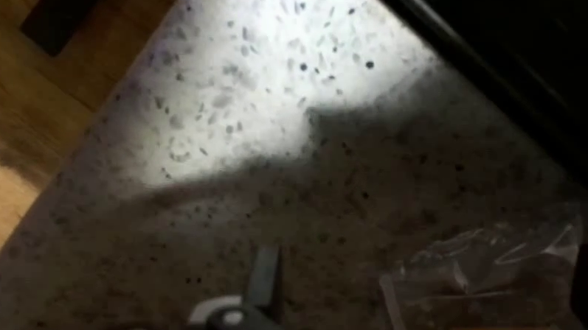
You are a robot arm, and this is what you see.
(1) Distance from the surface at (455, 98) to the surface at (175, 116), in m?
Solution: 0.092 metres
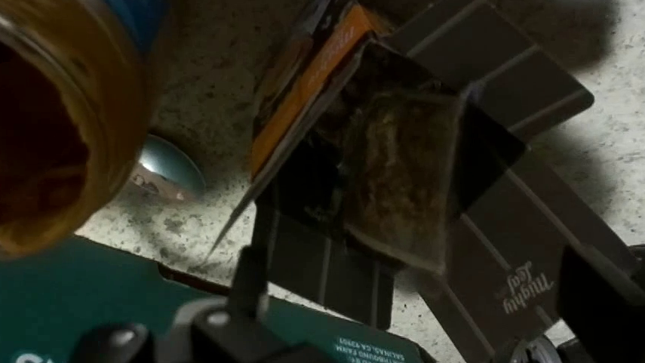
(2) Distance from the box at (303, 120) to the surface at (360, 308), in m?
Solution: 0.113 metres
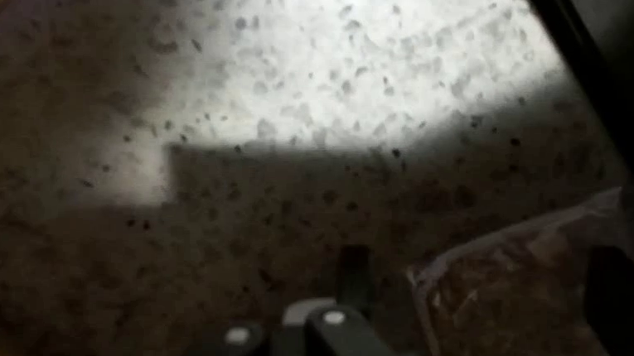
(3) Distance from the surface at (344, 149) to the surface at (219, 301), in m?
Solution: 0.055 metres
